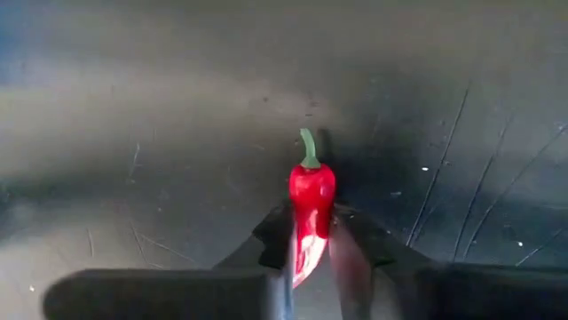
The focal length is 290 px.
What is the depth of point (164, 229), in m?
0.137
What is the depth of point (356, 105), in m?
0.093
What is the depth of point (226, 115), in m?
0.111
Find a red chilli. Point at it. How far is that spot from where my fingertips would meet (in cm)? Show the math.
Where the fingertips would meet: pixel (312, 212), depth ≈ 11.0 cm
Red chilli: pixel (311, 200), depth ≈ 9.6 cm
Ahead = object depth - fingertip depth = 9.6 - 11.0 = -1.4 cm
Right of the fingertips ≈ -0.2 cm
Down from the fingertips ≈ -0.6 cm
Total distance = √(ahead² + right² + down²) = √((-1.4)² + (-0.2)² + (-0.6)²) = 1.5 cm
